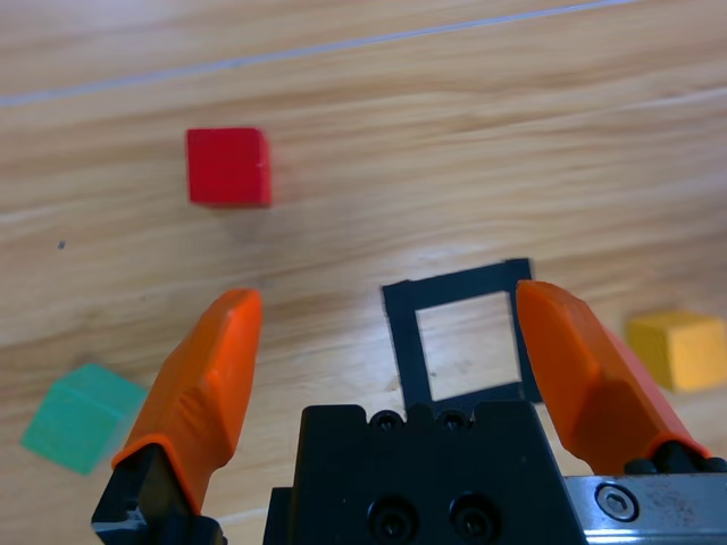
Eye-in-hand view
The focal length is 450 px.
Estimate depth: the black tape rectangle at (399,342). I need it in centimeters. The depth is 28.7 cm.
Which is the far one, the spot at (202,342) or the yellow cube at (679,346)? The yellow cube at (679,346) is the more distant one.
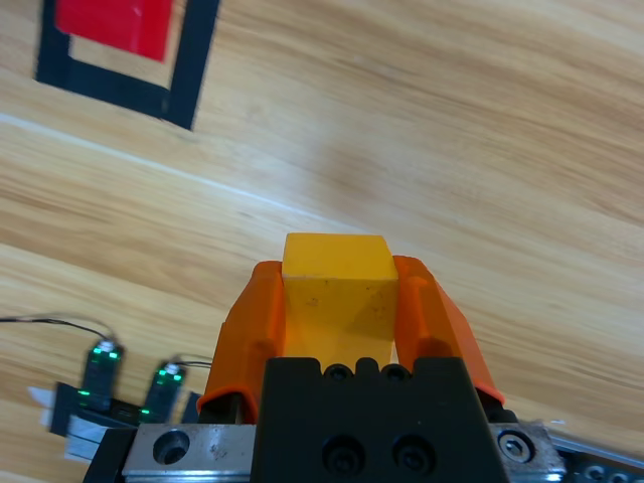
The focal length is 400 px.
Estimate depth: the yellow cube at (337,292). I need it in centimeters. The depth is 13.2 cm.
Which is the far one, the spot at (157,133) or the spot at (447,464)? The spot at (157,133) is the more distant one.
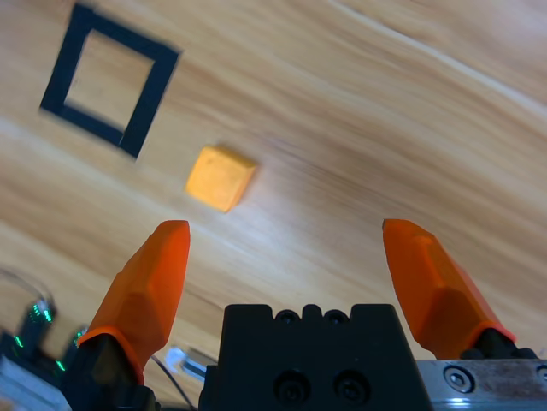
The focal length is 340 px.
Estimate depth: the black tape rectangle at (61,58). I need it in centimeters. The depth is 29.4 cm.
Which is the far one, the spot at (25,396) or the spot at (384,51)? The spot at (25,396) is the more distant one.
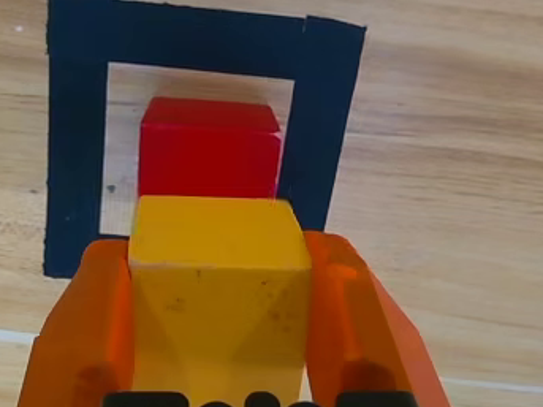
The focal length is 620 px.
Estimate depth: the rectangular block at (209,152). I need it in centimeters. The depth is 17.3 cm.
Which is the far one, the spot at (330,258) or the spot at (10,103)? The spot at (10,103) is the more distant one.
